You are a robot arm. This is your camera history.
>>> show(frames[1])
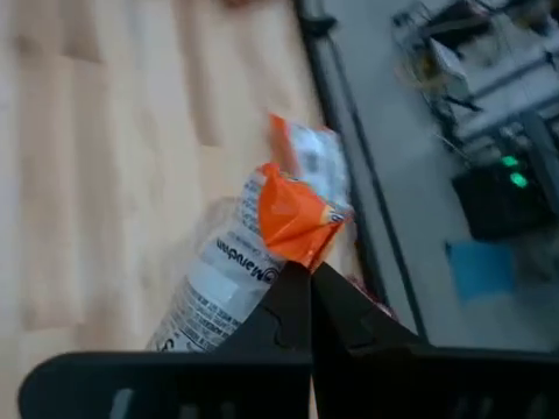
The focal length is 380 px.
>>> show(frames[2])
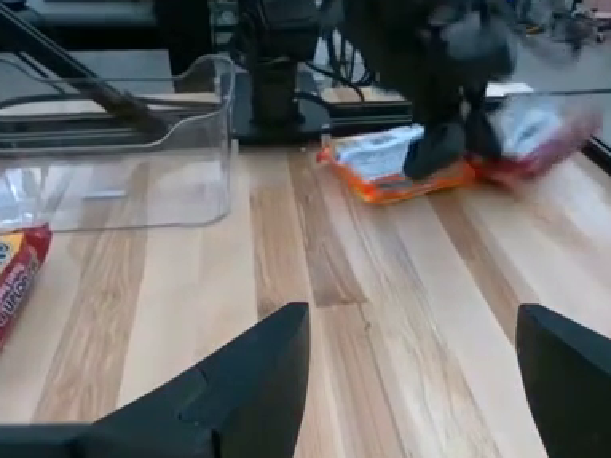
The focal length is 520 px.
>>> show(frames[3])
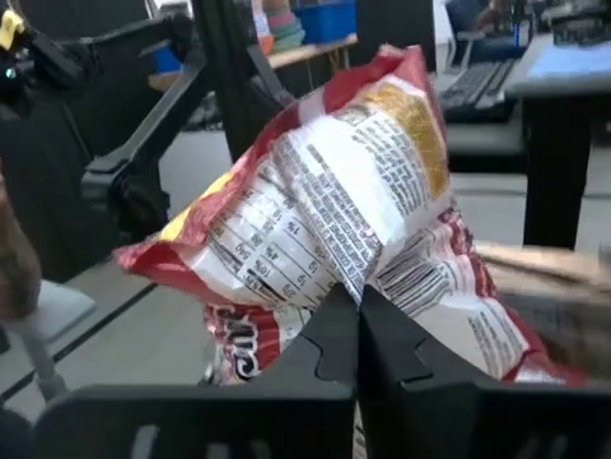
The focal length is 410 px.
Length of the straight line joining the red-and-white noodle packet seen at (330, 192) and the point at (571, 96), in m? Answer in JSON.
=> {"result_m": 0.52}
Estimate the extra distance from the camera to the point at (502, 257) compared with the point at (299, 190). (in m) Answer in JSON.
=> {"result_m": 0.27}
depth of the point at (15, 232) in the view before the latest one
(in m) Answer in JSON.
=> {"result_m": 0.43}
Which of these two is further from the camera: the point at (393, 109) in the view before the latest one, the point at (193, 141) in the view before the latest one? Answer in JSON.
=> {"result": "point at (393, 109) in the view before the latest one"}
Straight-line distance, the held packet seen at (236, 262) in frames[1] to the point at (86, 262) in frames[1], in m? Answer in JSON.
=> {"result_m": 0.27}
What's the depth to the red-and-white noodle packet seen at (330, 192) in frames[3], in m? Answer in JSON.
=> {"result_m": 0.10}
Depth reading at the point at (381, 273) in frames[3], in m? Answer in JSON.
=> {"result_m": 0.11}
